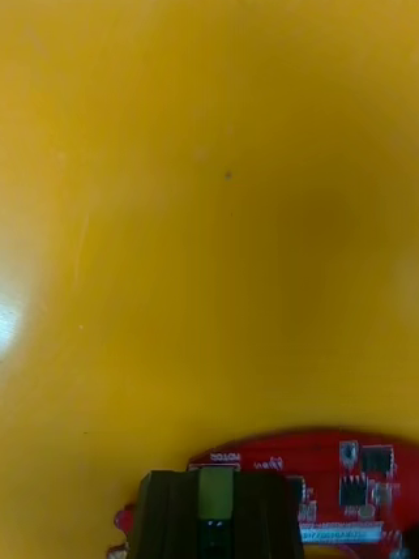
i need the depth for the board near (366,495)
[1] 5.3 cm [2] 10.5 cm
[2]
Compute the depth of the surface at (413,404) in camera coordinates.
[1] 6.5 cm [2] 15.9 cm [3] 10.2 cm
[3]
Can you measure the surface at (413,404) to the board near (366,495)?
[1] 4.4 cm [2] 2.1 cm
[2]
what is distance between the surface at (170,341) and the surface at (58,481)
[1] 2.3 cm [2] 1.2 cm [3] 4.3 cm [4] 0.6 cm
[3]
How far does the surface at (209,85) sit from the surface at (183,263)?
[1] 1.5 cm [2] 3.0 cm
[2]
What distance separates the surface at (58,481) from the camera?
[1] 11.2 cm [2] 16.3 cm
[1]
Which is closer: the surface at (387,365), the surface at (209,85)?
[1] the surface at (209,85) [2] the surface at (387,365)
[1]
